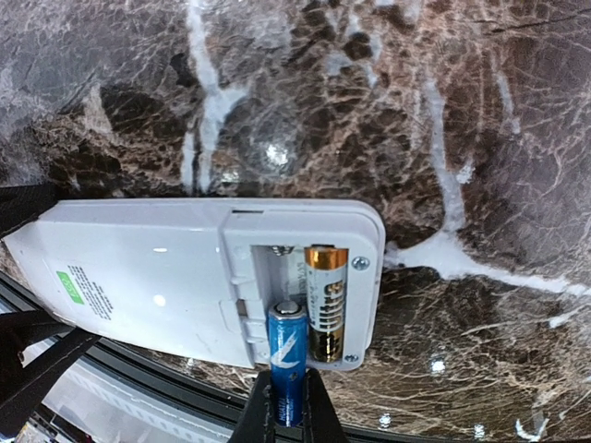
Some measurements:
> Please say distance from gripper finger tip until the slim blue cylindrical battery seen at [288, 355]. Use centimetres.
2.1 centimetres.
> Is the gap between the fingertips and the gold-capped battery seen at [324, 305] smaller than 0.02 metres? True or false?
False.
